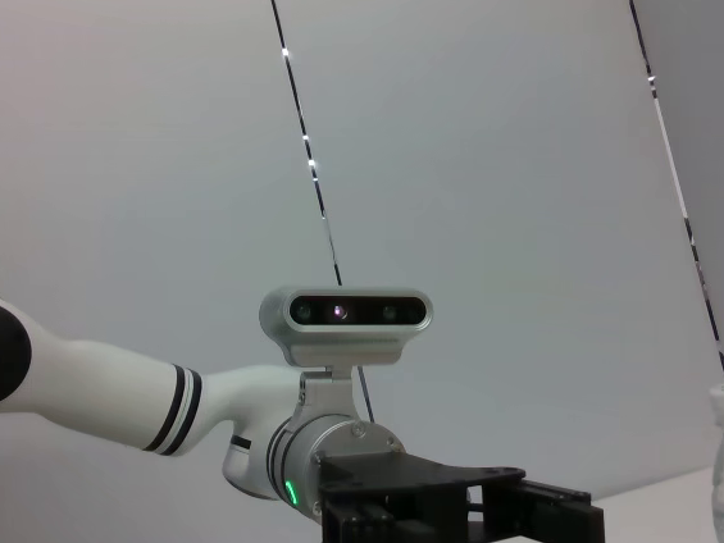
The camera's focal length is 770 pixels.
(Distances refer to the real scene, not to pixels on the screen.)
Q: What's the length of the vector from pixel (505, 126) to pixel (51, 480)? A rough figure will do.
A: About 0.61 meters, straight-line.
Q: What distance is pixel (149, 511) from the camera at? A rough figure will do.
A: Around 0.81 meters.
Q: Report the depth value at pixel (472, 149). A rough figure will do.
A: Depth: 0.87 meters.
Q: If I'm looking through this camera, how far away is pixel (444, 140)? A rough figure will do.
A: Its depth is about 0.87 meters.
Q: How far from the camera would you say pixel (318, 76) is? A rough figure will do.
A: The depth is 0.86 meters.
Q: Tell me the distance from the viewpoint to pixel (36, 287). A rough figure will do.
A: I'd say 0.81 meters.
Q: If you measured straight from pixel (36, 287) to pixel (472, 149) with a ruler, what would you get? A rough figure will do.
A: Roughly 0.49 meters in a straight line.
